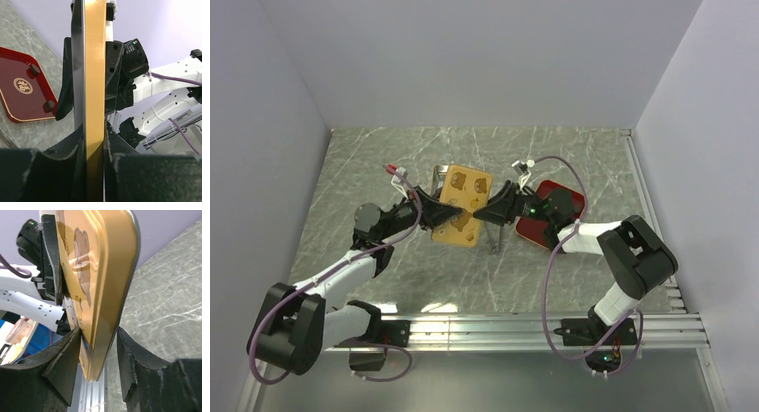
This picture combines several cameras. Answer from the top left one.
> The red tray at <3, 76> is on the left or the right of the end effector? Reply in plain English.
Looks like left.
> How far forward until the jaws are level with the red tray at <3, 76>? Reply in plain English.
0.238 metres in the pointing direction.
